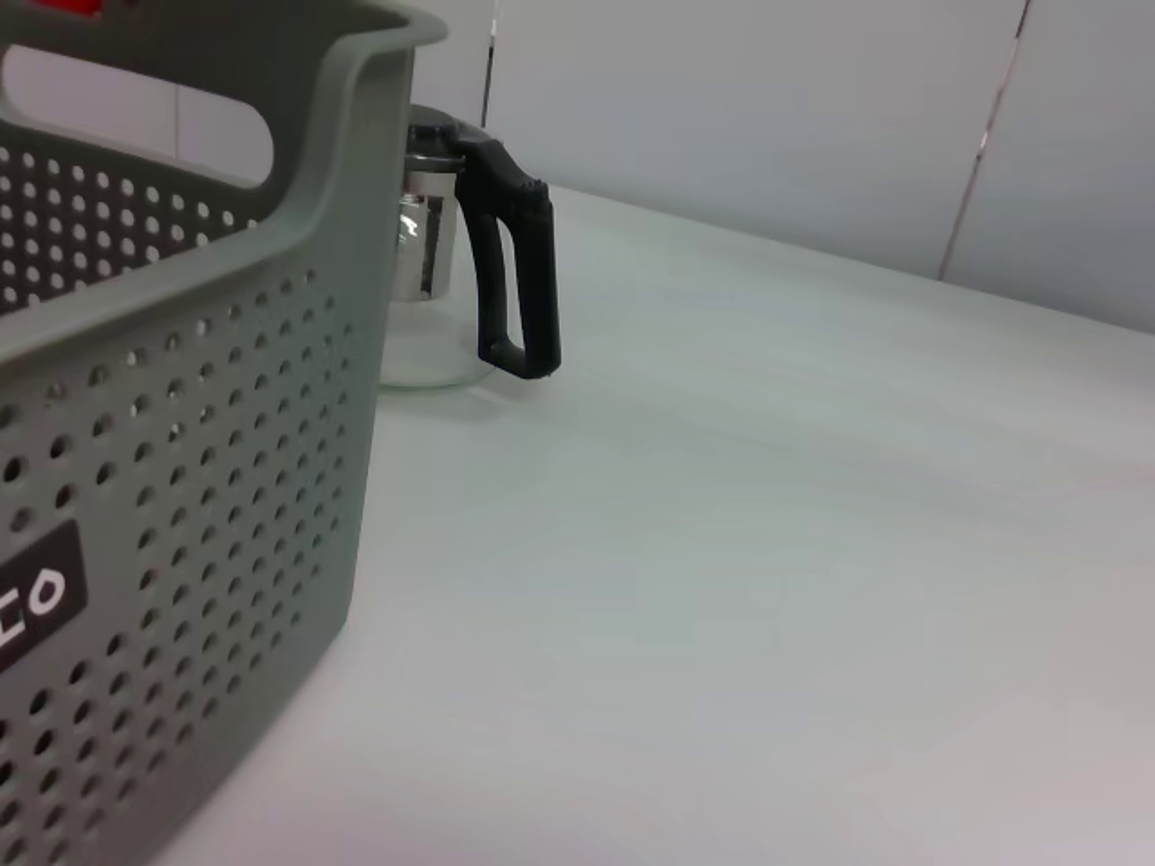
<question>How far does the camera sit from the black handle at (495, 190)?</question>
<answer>48.1 centimetres.</answer>
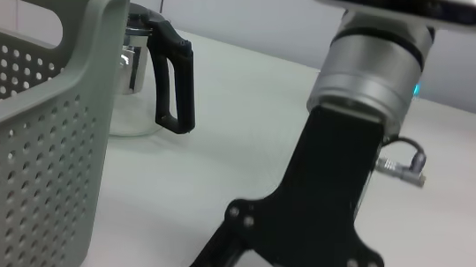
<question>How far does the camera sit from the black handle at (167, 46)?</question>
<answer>49.4 centimetres.</answer>
